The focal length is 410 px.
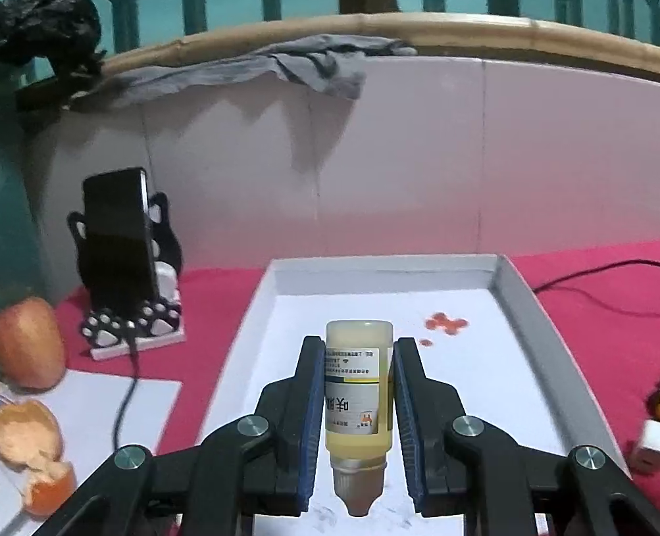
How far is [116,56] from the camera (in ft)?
1.318

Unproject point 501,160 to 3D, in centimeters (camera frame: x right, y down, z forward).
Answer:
(20.3, -12.7, 44.1)

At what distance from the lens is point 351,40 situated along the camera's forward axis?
38.8 cm

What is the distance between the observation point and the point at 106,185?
37.6 cm

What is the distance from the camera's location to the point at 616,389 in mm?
271

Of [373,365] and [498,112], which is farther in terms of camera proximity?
[498,112]

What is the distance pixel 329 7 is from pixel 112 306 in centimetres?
52.8

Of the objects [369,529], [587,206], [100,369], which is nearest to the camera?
[369,529]

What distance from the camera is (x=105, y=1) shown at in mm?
520

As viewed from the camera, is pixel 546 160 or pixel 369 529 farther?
pixel 546 160

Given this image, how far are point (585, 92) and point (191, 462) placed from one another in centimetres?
54.0

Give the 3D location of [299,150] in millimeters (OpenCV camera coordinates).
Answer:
(-34, -129, 436)

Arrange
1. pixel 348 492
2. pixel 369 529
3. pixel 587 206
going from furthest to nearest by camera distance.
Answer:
pixel 587 206 > pixel 369 529 > pixel 348 492

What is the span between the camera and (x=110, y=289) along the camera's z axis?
1.168ft

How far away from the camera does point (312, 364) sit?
10.4cm

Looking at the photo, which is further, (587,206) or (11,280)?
(587,206)

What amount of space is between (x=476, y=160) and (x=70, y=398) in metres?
0.495

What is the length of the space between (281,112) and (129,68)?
0.199 meters

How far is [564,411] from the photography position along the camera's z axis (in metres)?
0.247

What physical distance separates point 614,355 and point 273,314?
1.120ft

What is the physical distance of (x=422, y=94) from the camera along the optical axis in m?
0.408

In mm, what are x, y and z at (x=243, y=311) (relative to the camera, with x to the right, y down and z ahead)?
(-91, 46, 420)

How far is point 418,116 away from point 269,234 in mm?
219
